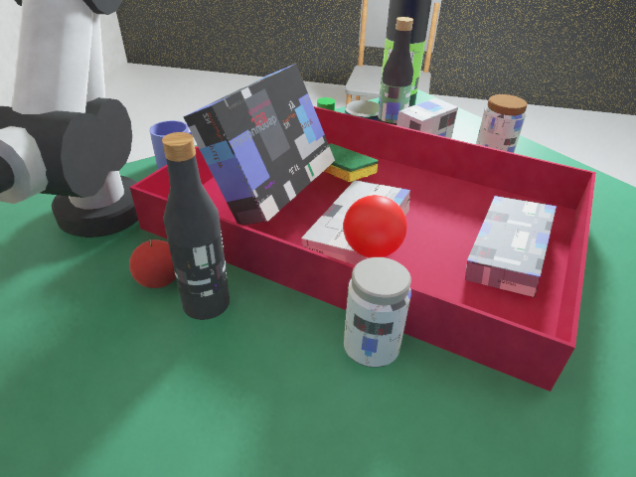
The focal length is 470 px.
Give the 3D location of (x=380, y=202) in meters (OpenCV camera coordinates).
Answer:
(0.075, -0.044, 0.570)

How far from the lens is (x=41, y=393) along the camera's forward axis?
499 mm

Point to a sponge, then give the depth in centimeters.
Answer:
(350,164), 77.9 centimeters

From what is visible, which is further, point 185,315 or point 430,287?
point 430,287

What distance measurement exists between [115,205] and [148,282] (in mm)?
185

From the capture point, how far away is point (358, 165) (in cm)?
77.7

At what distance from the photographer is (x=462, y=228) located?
0.74m

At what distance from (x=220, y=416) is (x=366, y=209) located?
282mm

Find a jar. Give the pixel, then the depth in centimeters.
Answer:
[502,122], 89.2 centimeters

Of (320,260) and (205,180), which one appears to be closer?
(320,260)

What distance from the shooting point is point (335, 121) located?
36.31 inches

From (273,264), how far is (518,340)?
30.7cm

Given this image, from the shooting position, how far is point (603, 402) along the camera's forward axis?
50.7 centimetres

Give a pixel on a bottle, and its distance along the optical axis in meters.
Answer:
[397,75], 0.902 meters

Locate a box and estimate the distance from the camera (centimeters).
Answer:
[261, 144], 64.7 centimeters

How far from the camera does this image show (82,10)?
585mm

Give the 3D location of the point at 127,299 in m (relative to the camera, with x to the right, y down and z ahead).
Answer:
(-0.247, 0.079, 0.609)

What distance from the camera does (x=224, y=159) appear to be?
0.62 metres

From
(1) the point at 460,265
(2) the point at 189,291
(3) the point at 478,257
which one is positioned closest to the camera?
(2) the point at 189,291

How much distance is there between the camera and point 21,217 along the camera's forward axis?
0.74 metres

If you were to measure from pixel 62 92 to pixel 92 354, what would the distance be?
30.9cm
